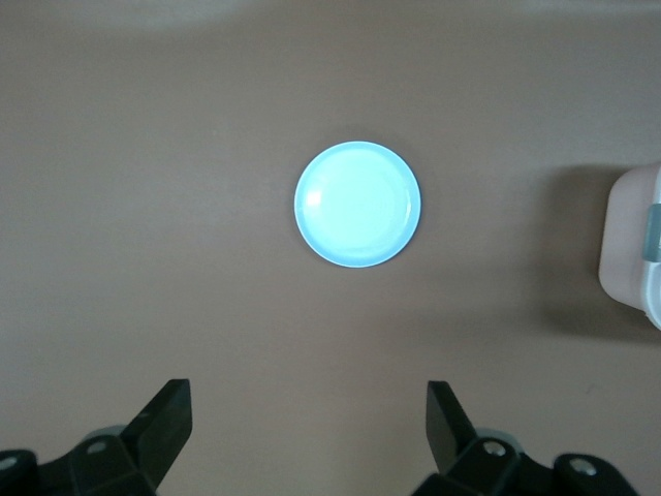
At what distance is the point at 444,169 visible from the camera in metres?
0.600

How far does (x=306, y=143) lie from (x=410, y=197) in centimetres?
17.8

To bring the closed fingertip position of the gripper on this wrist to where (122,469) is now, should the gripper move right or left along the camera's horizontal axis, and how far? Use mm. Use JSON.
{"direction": "left", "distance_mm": 40}

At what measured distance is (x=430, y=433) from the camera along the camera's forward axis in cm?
15.4

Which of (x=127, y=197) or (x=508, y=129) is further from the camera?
(x=127, y=197)

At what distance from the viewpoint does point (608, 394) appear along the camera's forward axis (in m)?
0.608

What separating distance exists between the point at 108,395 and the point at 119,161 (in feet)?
1.253

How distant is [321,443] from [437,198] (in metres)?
0.428

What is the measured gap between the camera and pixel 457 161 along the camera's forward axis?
0.599 metres

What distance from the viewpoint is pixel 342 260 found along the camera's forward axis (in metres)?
0.605

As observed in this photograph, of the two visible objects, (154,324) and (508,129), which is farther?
(154,324)

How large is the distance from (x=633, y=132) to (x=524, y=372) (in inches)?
15.33

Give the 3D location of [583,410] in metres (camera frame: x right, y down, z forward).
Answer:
(0.384, 0.244, 0.612)

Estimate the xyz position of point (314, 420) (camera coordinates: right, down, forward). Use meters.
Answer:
(-0.031, 0.268, 0.639)

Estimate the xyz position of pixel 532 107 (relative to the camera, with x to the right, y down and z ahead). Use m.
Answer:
(0.293, -0.213, 0.587)

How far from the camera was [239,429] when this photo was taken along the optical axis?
64.7 cm

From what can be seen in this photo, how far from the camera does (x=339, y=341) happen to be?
0.628 meters

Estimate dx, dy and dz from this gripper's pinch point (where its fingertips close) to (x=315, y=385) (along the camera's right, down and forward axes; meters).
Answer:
(-0.019, 0.150, 0.470)

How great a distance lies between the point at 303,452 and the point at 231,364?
0.600 ft

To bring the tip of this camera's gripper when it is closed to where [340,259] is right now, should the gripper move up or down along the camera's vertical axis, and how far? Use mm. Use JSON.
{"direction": "up", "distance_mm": 51}

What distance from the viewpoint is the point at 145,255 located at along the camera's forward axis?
25.07 inches

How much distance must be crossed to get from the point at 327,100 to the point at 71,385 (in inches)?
24.54

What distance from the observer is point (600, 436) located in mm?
613

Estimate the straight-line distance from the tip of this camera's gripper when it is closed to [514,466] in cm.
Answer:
8.6
